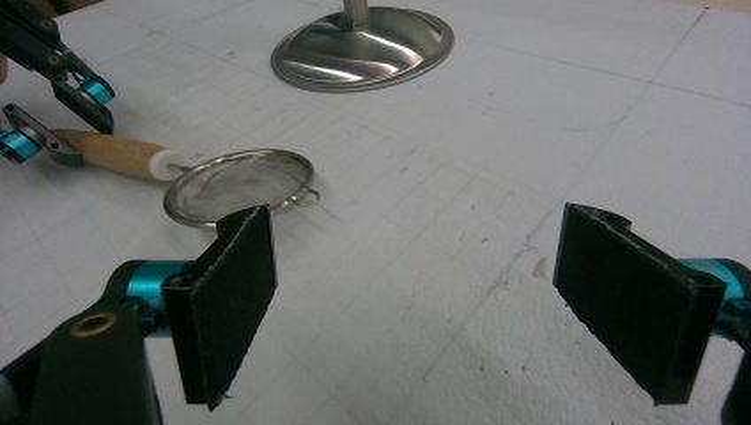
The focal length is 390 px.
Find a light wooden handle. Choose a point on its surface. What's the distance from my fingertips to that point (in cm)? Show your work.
Where the fingertips would meet: at (405, 234), depth ≈ 11.2 cm
Light wooden handle: at (131, 156), depth ≈ 21.1 cm
Forward = object depth - fingertip depth = 21.1 - 11.2 = 9.9 cm
Right of the fingertips ≈ -14.2 cm
Down from the fingertips ≈ -3.7 cm
Straight-line distance = sqrt(forward^2 + right^2 + down^2) = sqrt(9.9^2 + (-14.2)^2 + (-3.7)^2) = 17.7 cm
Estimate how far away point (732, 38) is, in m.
0.255
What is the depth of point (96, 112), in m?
0.227
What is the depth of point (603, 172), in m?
0.184
